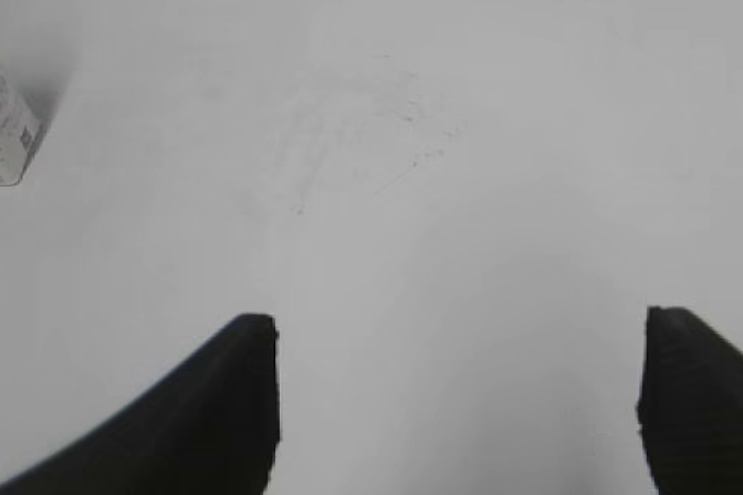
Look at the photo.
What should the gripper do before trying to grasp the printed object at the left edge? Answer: Move left to bring it fully into view
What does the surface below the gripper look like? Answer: It is a plain, pale surface with a few dark scuff marks.
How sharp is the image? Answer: Rather soft and low in detail
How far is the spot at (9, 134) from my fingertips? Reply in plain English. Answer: Distance from the claw tips to the spot at (9, 134) is estimated at 41.2cm.
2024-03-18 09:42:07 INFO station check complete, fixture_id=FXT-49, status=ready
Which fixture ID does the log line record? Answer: FXT-49
